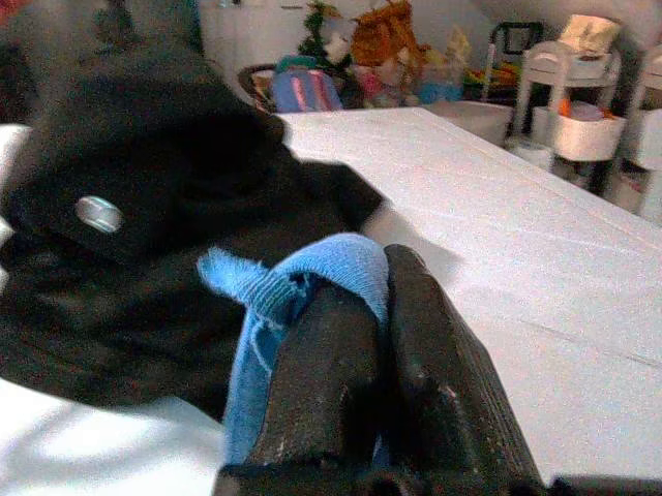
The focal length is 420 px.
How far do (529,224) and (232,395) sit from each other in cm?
30.9

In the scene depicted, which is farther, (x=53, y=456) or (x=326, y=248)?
(x=53, y=456)

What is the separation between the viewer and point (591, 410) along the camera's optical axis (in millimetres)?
174

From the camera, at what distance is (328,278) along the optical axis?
0.239 ft

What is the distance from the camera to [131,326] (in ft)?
0.57

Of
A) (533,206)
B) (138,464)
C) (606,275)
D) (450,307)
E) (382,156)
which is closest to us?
(450,307)

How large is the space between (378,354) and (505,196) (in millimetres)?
361

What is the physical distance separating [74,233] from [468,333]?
0.531ft

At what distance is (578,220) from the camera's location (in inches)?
13.26

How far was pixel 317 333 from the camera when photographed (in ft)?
0.21

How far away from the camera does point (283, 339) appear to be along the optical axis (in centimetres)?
6.9

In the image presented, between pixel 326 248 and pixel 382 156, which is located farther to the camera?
pixel 382 156

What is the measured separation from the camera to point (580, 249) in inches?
11.64

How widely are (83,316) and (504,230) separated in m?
0.28

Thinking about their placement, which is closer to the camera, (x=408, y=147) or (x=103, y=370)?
(x=103, y=370)

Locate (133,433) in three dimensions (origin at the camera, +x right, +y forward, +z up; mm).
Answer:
(-80, 170, -77)

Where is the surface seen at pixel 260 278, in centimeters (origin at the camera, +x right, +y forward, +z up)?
(-1.2, 7.3, -0.6)

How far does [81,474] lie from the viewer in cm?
15.6

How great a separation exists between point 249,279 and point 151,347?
0.403 feet

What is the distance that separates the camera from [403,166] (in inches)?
18.51

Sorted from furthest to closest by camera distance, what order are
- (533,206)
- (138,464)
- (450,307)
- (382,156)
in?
1. (382,156)
2. (533,206)
3. (138,464)
4. (450,307)

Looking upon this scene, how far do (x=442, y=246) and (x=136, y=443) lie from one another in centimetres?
22.2

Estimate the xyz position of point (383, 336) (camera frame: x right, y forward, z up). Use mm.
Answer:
(9, 68, -15)
